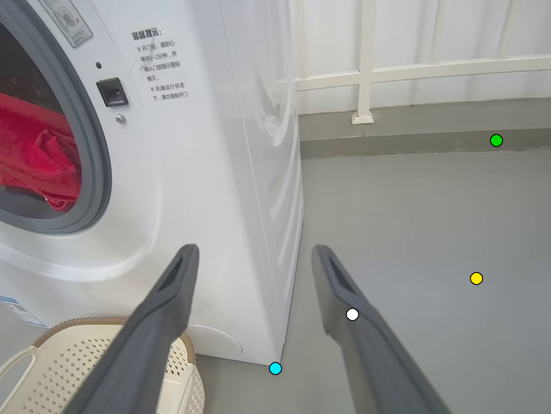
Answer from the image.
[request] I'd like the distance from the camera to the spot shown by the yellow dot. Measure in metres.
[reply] roughly 0.552 m
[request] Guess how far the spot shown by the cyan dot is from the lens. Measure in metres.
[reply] roughly 0.453 m
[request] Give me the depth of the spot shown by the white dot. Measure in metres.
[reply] roughly 0.075 m
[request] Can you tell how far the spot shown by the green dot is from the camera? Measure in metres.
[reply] roughly 0.867 m
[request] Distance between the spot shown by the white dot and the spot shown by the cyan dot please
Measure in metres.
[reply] roughly 0.444 m
